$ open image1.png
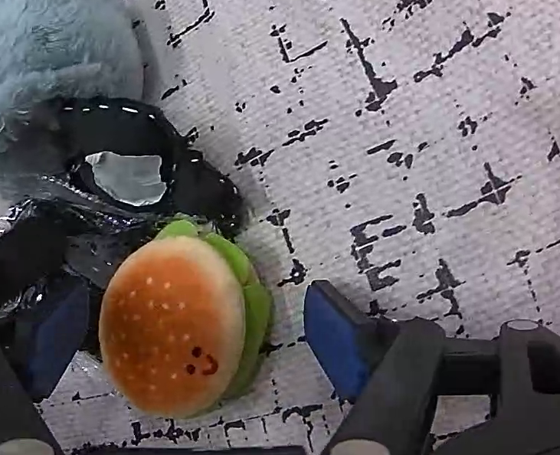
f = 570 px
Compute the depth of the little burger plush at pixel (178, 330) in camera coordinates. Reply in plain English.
It's 0.158 m away.
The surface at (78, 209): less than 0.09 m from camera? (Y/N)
N
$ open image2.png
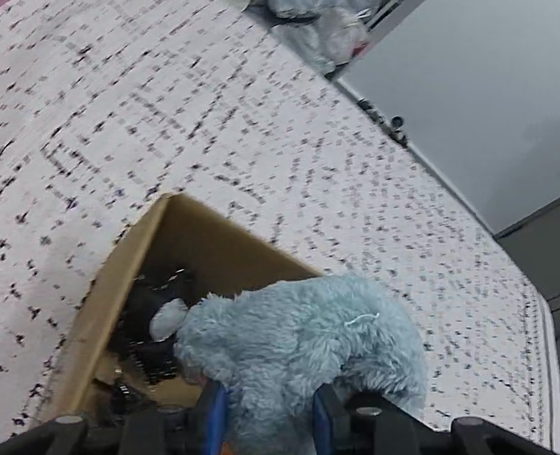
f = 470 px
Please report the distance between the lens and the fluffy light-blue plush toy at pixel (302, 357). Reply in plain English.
Approximately 0.140 m.
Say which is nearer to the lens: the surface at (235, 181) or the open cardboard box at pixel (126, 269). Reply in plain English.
The open cardboard box at pixel (126, 269) is closest.
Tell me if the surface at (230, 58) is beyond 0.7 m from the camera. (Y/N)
N
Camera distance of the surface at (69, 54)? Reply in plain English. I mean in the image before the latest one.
It's roughly 0.169 m from the lens.
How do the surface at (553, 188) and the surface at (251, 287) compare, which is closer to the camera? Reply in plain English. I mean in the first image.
The surface at (553, 188) is closer.
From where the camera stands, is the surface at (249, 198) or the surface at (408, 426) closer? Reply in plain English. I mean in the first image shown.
The surface at (408, 426) sits closer.
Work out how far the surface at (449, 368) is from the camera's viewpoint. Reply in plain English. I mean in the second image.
I'd estimate 0.481 m.
